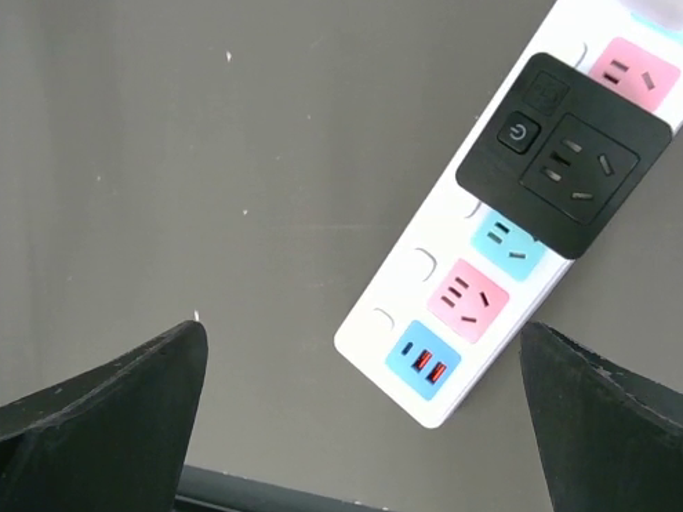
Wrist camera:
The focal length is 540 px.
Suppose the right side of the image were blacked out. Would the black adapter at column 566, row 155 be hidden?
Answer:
Yes.
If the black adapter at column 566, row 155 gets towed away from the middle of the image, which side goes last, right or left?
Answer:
Left.
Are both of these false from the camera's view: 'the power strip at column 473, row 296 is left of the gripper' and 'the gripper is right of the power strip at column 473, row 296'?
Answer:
Yes.
